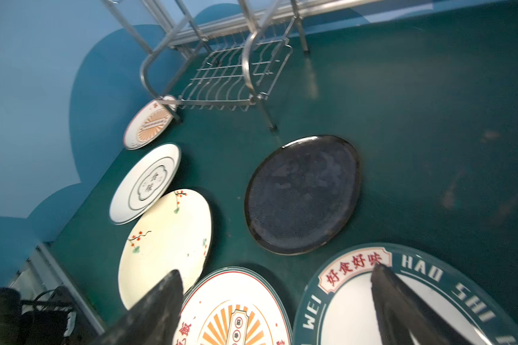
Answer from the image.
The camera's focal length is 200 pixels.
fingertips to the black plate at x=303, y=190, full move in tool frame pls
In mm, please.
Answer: right by 52 millimeters, down by 87 millimeters and forward by 199 millimeters
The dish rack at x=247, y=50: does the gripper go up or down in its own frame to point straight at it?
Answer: up
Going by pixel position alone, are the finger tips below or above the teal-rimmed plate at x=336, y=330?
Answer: above
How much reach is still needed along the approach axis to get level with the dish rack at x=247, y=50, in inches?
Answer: 11.7 inches
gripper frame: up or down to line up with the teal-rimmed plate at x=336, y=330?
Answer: down
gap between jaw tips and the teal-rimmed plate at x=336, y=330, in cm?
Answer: 18.7 centimeters
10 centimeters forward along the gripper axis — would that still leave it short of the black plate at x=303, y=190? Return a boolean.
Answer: true
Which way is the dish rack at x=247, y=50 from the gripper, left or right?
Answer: left
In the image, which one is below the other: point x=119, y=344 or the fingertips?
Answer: point x=119, y=344
